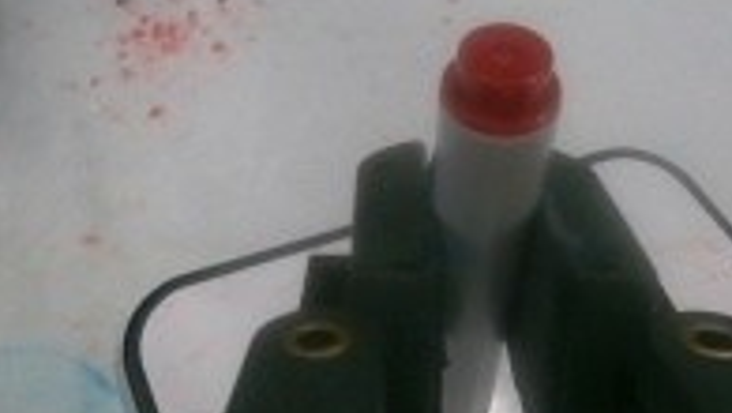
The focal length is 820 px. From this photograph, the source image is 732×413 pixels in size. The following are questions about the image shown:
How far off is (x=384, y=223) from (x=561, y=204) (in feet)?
0.06

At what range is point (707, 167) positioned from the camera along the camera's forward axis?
241 mm

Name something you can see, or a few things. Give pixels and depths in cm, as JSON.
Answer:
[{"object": "red marker", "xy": [482, 208], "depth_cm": 8.6}]

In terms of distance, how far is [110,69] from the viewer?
23.7 centimetres

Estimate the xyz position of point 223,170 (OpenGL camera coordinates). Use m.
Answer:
(-0.037, 0.009, -0.217)

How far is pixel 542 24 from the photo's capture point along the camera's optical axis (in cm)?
27.6

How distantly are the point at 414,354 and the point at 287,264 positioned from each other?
120 millimetres

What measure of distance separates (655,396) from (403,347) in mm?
24

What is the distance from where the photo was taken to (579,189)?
91 mm

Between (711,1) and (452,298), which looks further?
(711,1)

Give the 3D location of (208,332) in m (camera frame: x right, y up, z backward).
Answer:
(-0.035, -0.028, -0.183)

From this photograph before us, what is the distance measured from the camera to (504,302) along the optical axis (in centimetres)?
9.5

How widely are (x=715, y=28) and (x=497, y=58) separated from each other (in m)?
0.24

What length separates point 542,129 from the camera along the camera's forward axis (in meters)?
0.08

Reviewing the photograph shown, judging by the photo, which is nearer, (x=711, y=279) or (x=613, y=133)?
(x=711, y=279)

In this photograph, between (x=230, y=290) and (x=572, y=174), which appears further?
(x=230, y=290)

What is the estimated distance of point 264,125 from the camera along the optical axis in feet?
0.75

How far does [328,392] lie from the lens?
0.219 feet
